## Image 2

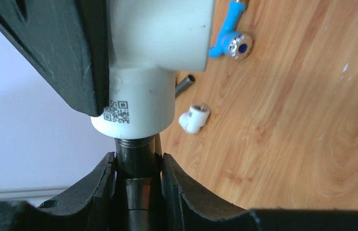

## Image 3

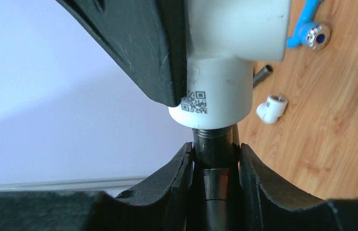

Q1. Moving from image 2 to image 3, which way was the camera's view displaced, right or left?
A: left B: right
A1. A

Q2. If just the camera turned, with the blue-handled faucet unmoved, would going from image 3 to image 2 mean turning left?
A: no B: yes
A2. A

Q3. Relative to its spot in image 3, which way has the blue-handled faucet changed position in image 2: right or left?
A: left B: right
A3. A

